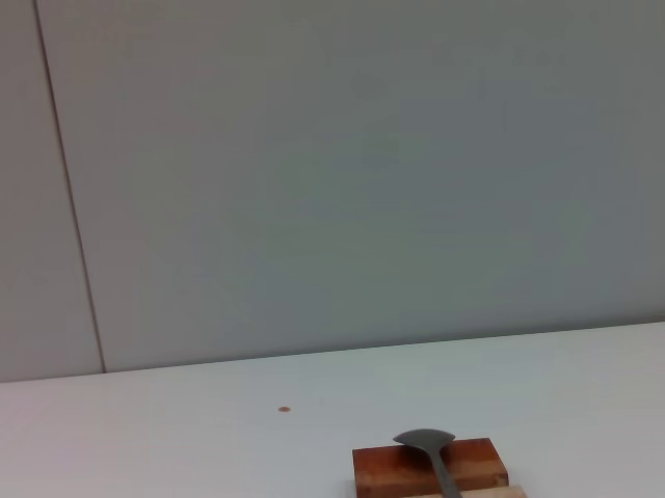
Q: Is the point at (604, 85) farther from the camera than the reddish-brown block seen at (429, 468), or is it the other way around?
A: The point at (604, 85).
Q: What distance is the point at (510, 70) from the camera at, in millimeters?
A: About 415 millimeters.
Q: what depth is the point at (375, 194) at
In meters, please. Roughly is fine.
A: About 0.43 meters.
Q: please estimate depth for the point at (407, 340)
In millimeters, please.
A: About 466 millimeters.
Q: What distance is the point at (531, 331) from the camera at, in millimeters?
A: About 467 millimeters.
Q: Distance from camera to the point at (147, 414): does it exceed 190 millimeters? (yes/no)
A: Yes.
